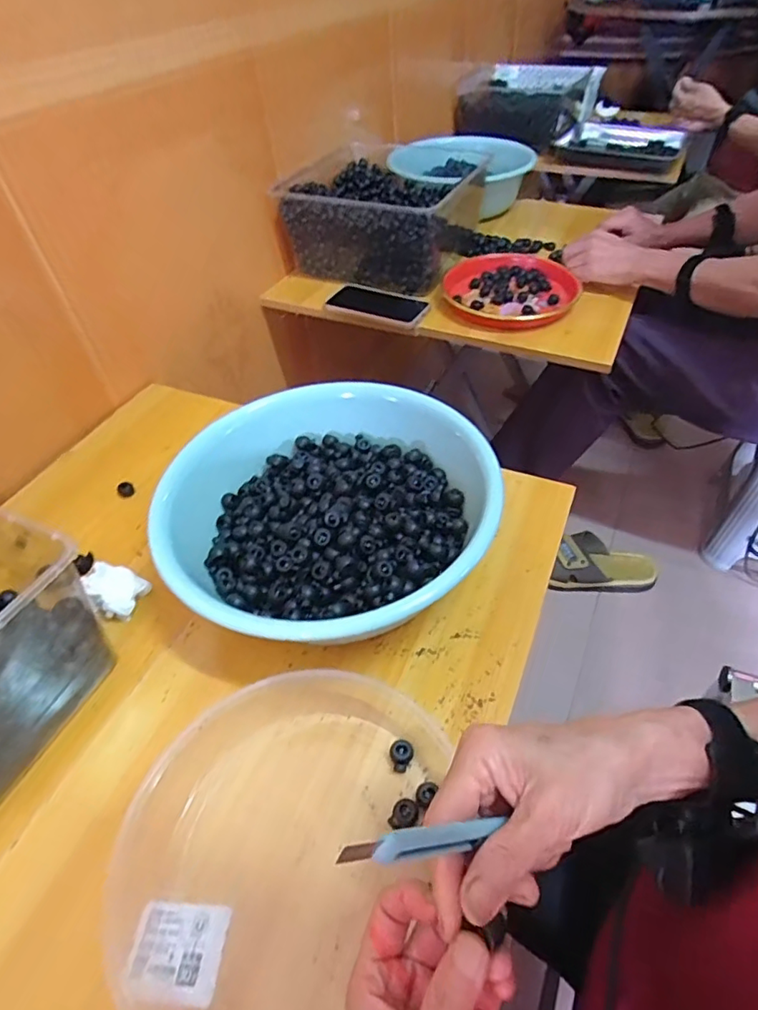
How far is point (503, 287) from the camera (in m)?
0.87
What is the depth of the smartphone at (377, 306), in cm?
87.1
